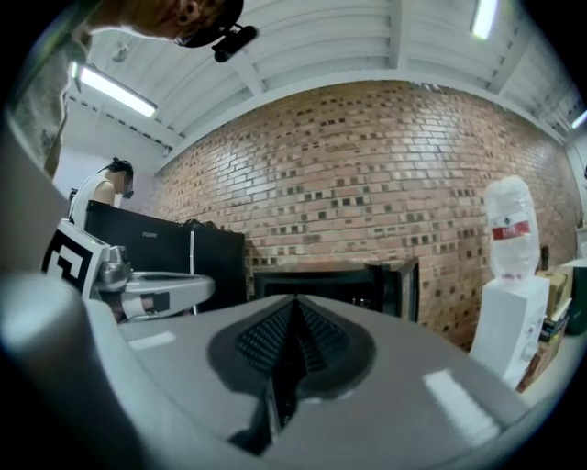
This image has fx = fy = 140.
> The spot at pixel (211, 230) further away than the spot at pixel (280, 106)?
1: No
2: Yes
1
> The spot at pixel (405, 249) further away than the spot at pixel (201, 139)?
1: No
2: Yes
1
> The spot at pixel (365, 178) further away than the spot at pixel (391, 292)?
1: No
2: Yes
2
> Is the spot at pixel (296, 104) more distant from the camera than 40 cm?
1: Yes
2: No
1
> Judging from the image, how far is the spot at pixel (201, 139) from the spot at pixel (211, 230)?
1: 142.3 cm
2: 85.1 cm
1
